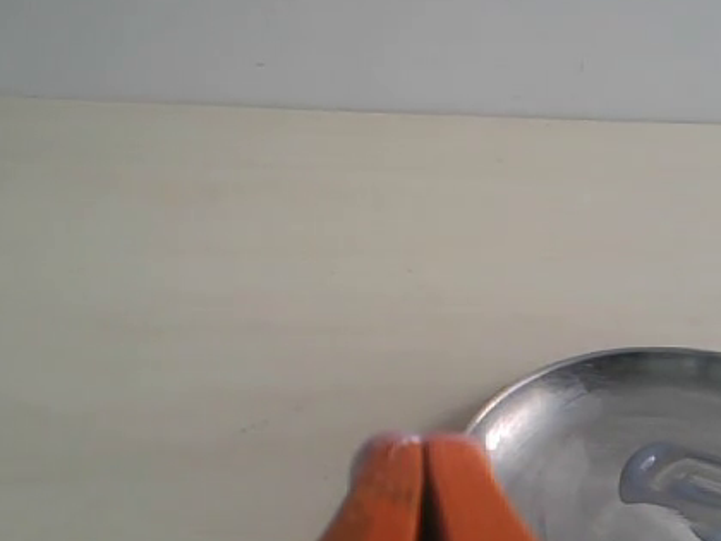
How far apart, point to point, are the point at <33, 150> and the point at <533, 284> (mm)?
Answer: ~346 mm
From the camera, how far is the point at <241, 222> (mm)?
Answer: ~526 mm
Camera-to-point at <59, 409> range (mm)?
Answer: ~384 mm
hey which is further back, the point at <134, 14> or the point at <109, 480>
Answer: the point at <134, 14>
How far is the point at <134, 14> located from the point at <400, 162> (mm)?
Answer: ~217 mm
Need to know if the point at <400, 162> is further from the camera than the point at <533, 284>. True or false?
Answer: true
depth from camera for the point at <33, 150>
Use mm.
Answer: ~589 mm
